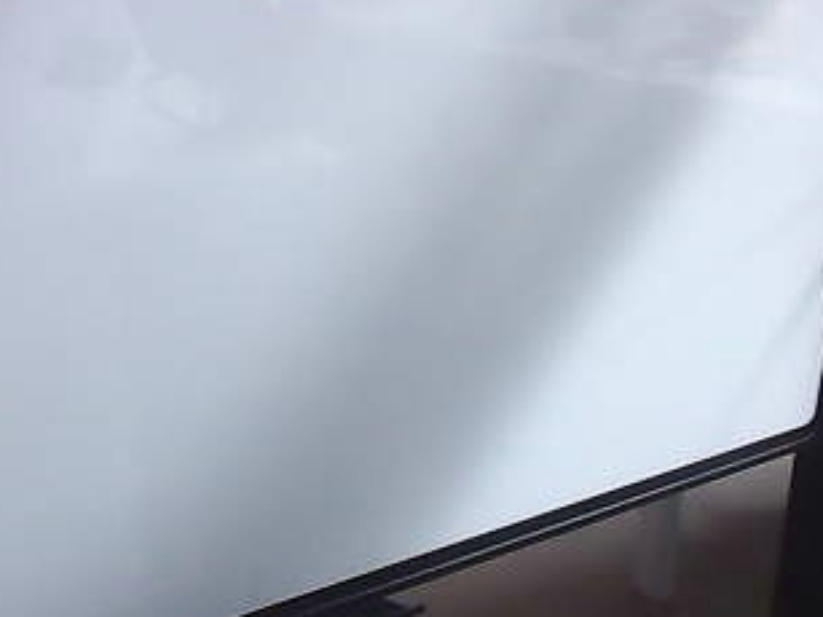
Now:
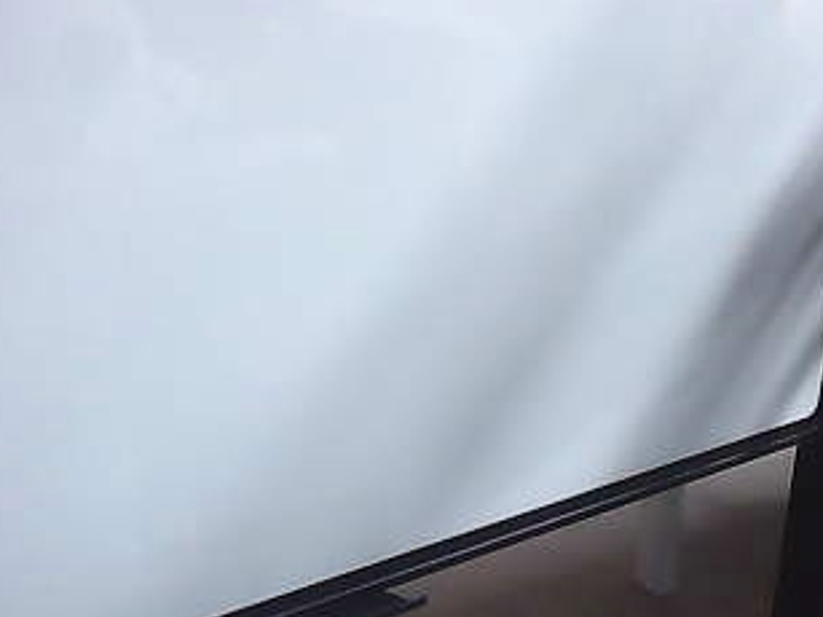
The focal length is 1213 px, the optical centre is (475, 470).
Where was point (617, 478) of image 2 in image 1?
[616, 483]
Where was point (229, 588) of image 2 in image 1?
[229, 591]
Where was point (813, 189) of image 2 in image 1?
[810, 196]
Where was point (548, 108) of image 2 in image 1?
[547, 114]
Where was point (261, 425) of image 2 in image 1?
[261, 428]
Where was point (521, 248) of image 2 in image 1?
[520, 253]
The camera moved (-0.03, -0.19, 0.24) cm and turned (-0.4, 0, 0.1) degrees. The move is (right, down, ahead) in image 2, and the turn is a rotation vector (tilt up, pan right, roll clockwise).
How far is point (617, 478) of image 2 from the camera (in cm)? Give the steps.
Match in image 1: (616, 483)
Lens distortion: small
Without the rotation = (616, 483) rotated by (0.4, 0, -0.1) degrees = (616, 474)
Parallax in y = 474 − 478 = -4 px, too small to triangulate
Depth ≈ 67.1 cm
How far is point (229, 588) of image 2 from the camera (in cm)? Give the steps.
Match in image 1: (229, 591)
Lens distortion: small
Without the rotation = (229, 591) rotated by (0.4, 0, -0.1) degrees = (229, 583)
Parallax in y = 583 − 588 = -5 px, too small to triangulate
Depth ≈ 54.1 cm
